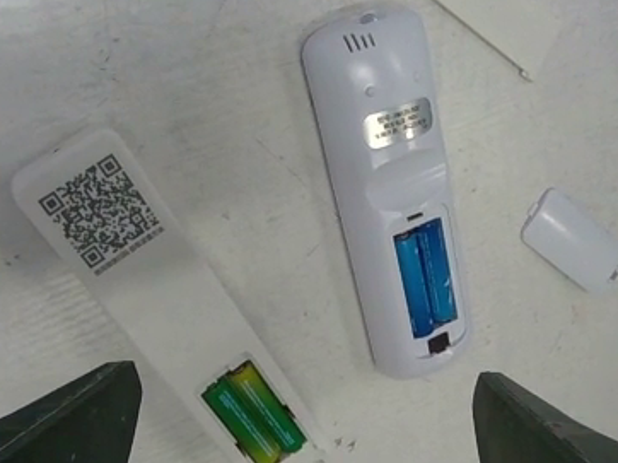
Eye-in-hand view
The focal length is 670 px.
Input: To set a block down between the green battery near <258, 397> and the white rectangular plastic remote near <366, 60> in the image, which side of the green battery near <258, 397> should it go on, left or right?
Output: right
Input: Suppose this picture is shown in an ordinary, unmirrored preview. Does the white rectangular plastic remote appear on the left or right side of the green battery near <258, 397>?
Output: right
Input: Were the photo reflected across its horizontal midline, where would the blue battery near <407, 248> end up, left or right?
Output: right
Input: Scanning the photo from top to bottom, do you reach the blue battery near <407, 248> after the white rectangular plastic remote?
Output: yes
